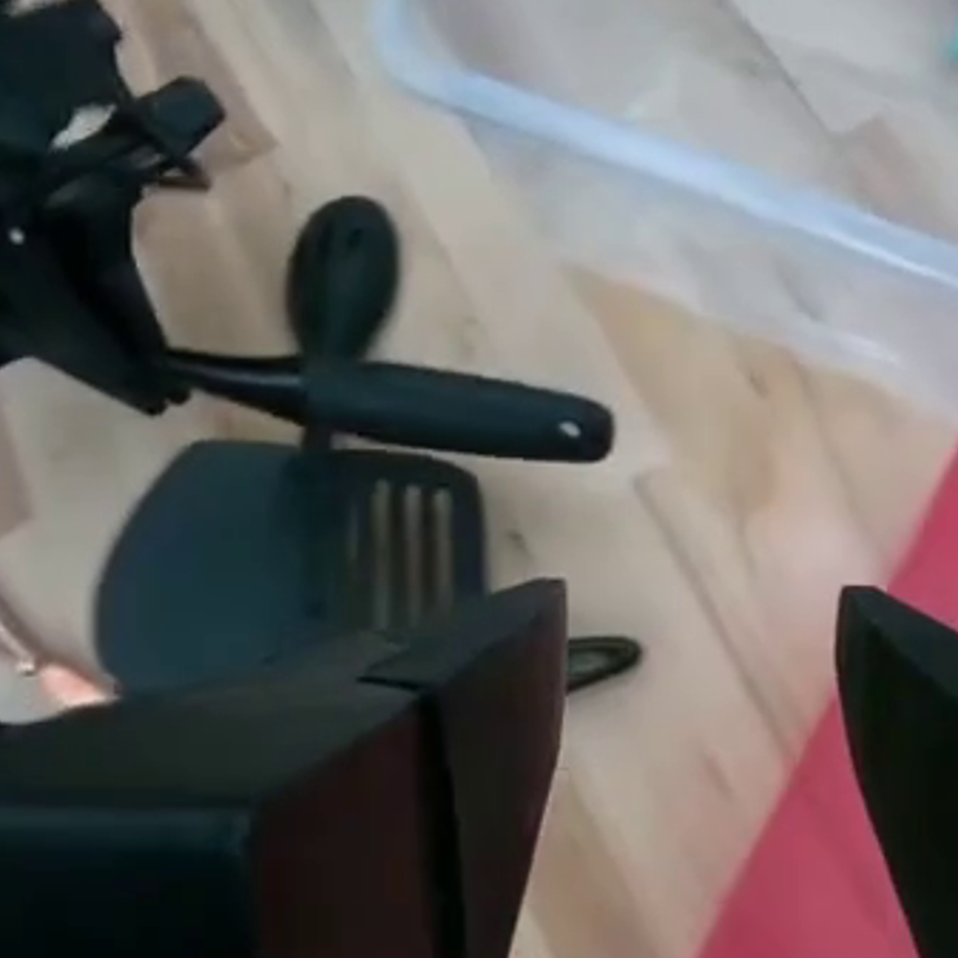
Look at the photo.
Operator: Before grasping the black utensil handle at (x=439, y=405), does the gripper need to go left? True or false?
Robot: True
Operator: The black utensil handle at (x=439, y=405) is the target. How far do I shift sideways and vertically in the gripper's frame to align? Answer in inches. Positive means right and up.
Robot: (-2.7, -1.3)
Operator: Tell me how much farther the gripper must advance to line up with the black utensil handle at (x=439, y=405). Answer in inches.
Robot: 7.8
